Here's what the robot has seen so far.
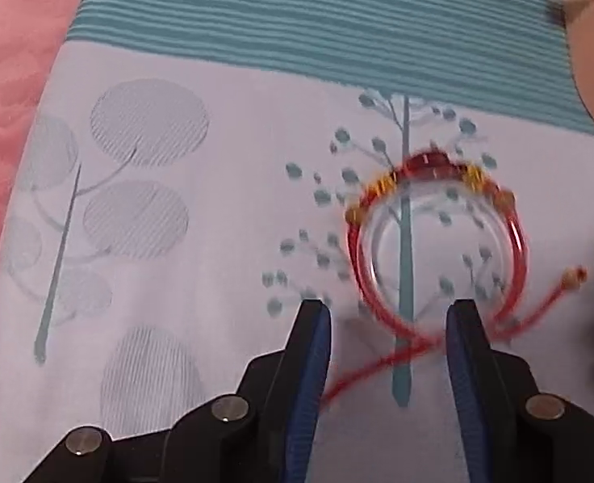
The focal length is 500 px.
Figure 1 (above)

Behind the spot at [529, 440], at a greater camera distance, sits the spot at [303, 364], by 27 millimetres.
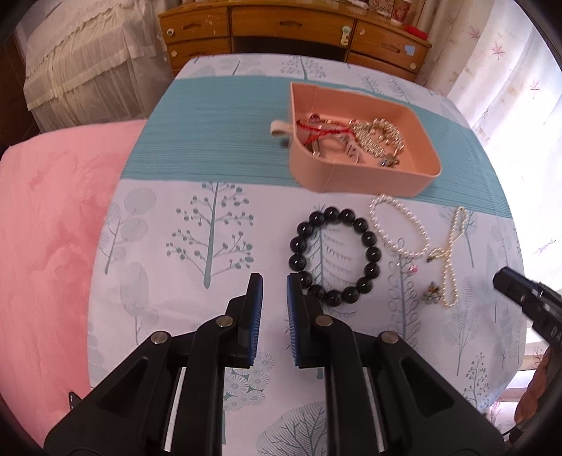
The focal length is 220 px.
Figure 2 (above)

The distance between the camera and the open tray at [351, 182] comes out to 202 millimetres.
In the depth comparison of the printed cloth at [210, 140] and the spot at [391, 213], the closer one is the spot at [391, 213].
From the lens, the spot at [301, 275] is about 175 millimetres away.
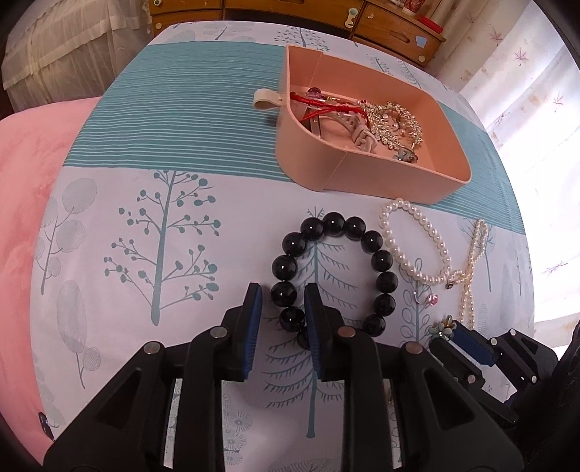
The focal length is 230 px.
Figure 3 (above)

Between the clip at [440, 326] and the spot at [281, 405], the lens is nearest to the spot at [281, 405].
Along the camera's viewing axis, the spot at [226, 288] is 129 millimetres out.
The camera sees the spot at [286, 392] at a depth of 115 millimetres.
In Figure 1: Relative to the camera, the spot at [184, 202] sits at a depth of 161 millimetres.
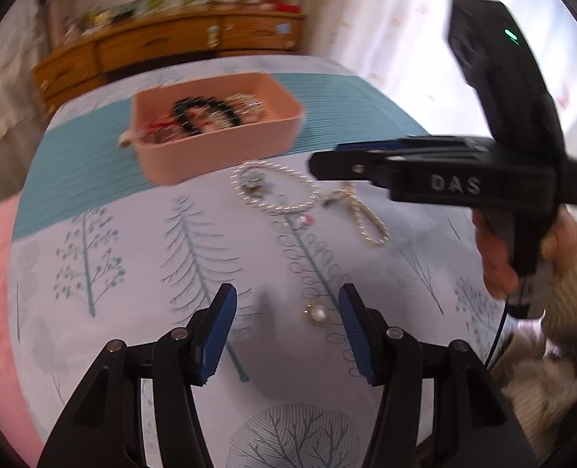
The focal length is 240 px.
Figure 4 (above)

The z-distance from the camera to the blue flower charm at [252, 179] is 221 millimetres.
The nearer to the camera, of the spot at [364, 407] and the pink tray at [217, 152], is the spot at [364, 407].
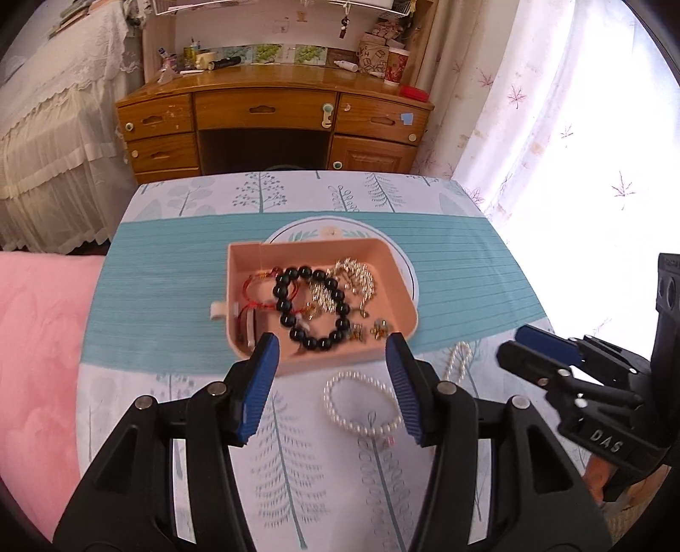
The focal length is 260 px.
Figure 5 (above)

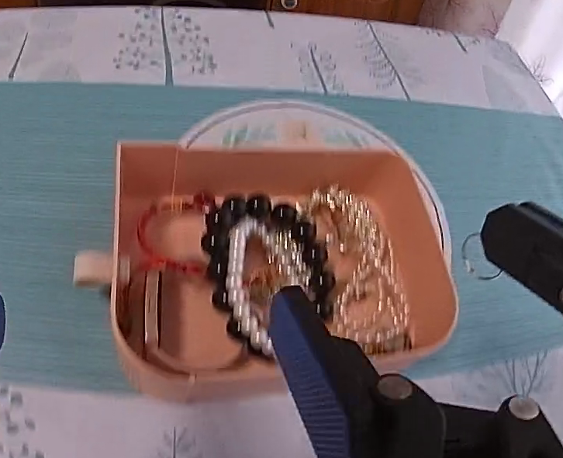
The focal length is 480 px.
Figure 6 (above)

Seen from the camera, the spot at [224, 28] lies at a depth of 406 millimetres.
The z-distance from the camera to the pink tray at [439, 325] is 254 millimetres.
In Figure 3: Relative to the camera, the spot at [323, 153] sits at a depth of 123 millimetres.
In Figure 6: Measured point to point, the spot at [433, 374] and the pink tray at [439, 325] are 38 millimetres apart.
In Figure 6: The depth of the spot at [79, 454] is 201 millimetres.
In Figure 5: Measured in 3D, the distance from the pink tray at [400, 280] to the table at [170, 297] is 262 millimetres.
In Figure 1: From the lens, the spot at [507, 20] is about 183 millimetres away.
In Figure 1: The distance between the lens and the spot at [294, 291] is 156 millimetres.
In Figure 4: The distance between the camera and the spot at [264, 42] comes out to 717 millimetres.
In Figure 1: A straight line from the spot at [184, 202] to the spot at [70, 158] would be 47 millimetres long.
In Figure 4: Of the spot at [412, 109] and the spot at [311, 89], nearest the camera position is the spot at [311, 89].
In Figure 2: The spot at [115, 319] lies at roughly 153 millimetres from the camera.
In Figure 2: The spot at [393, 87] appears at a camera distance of 337 millimetres.
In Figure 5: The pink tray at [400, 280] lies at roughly 272 millimetres from the camera.
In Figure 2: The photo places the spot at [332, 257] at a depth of 191 millimetres.
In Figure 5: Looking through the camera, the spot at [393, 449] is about 197 millimetres away.
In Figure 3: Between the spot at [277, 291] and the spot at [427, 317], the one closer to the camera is the spot at [277, 291].
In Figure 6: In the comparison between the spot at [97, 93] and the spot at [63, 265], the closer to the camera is the spot at [63, 265].
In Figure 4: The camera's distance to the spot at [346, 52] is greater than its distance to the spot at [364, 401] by 443 millimetres.
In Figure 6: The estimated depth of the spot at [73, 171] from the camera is 286 millimetres.
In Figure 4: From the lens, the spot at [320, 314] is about 166 millimetres away.
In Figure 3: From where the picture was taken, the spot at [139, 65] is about 176 millimetres away.
